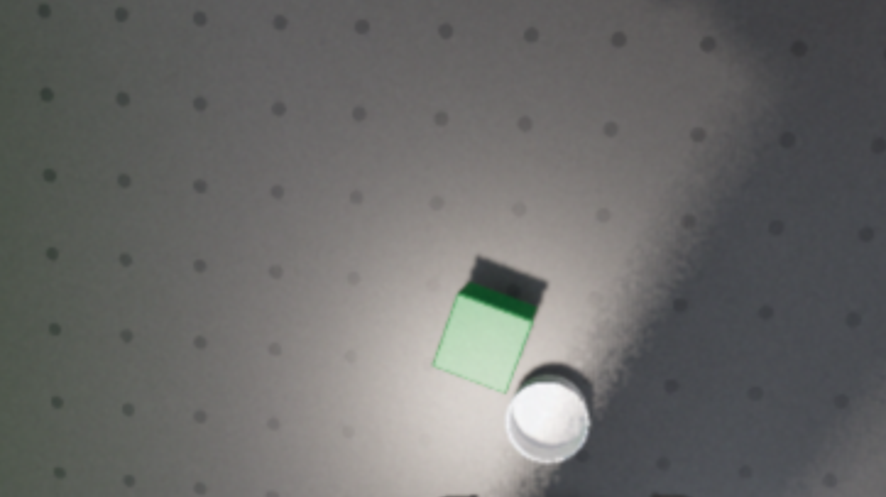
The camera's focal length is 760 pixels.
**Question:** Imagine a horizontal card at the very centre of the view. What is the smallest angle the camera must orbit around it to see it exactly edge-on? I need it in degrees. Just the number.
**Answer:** 78

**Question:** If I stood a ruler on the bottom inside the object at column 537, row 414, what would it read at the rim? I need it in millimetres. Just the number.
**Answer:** 16

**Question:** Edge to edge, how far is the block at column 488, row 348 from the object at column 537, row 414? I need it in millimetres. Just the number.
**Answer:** 7

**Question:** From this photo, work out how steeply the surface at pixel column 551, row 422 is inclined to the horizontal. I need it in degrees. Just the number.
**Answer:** 0

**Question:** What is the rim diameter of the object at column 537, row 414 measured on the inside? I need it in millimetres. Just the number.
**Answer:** 41

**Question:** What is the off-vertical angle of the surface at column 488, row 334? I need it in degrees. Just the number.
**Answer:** 90

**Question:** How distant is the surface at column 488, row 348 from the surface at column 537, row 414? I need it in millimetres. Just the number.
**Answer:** 61

